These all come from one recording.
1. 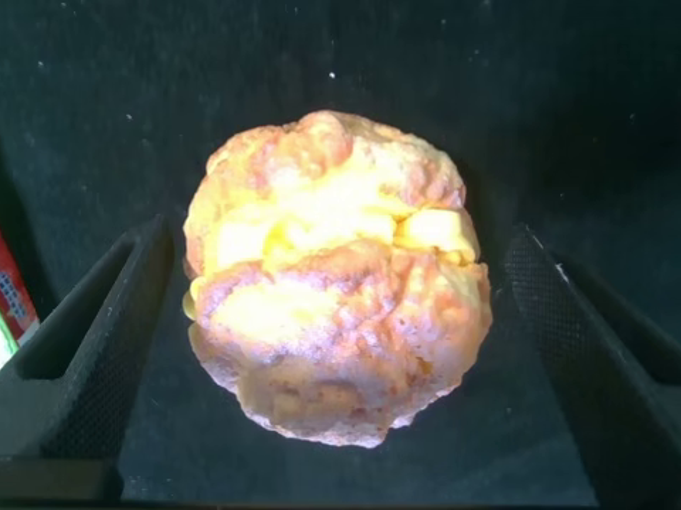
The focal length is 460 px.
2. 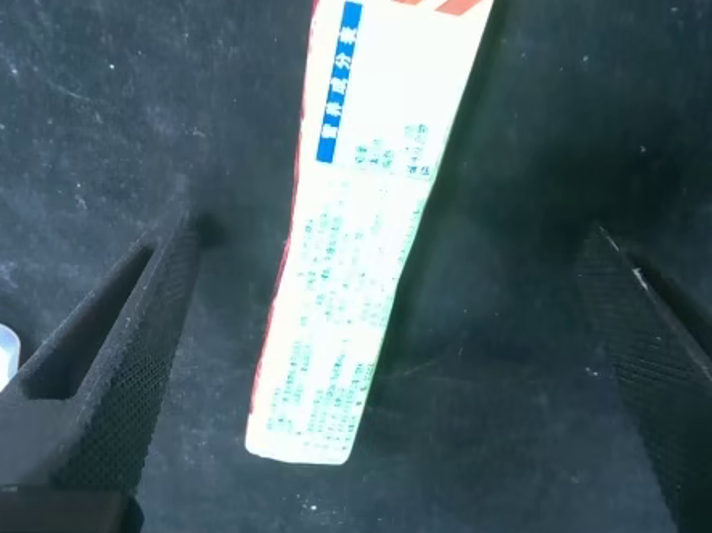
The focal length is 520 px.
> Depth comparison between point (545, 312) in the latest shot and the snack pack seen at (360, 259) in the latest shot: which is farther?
Point (545, 312) in the latest shot.
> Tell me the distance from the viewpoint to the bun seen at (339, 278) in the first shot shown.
About 8.6 centimetres.
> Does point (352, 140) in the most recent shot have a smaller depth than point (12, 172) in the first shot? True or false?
True.
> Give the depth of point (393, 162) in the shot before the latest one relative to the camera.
About 9.6 centimetres.
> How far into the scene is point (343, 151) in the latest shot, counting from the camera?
About 9.4 centimetres.
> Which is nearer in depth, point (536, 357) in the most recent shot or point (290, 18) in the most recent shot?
Point (290, 18) in the most recent shot.
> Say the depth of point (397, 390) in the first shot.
About 9.4 centimetres.
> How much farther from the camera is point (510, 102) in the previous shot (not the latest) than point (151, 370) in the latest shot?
2.2 centimetres.
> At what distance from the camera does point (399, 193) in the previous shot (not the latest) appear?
About 9.7 centimetres.
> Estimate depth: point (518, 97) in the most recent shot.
About 10.8 centimetres.
